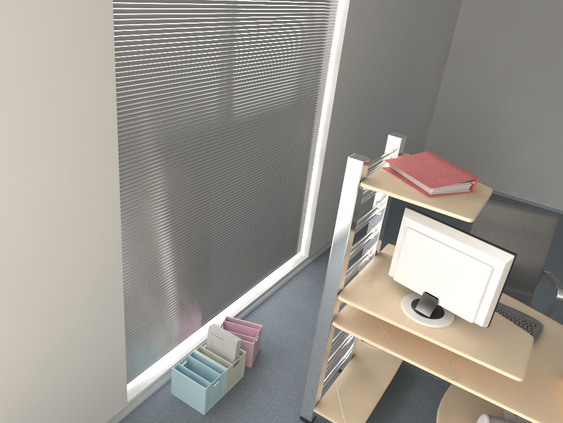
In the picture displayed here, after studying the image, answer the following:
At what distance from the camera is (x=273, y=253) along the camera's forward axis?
376 centimetres

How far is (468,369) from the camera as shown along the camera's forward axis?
2.19m

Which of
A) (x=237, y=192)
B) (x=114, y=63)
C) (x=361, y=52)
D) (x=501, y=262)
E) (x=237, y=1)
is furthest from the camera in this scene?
(x=361, y=52)

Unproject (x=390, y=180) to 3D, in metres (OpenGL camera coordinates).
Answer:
(0.47, 0.13, -2.11)

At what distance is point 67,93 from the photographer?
1.72 metres

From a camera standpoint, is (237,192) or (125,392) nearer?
(125,392)

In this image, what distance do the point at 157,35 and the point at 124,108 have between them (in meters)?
0.34

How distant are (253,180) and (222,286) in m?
0.73

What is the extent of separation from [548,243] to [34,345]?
2929mm

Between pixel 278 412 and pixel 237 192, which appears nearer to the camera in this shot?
pixel 278 412

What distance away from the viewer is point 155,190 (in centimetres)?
238

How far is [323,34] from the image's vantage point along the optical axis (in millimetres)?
3301

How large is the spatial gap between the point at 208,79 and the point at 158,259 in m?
0.96

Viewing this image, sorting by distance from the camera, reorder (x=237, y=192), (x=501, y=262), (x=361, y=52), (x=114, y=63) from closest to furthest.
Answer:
(x=114, y=63) → (x=501, y=262) → (x=237, y=192) → (x=361, y=52)

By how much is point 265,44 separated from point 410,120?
10.4ft

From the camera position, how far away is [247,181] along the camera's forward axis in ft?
10.1

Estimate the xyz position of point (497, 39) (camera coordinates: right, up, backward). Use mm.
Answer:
(2505, 1983, -5646)

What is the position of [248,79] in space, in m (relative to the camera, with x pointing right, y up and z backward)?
(-0.19, 0.74, -2.73)

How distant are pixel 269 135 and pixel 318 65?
674 millimetres

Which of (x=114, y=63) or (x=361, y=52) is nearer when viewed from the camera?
(x=114, y=63)

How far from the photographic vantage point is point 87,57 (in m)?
1.74

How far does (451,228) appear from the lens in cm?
215

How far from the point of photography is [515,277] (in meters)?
3.18
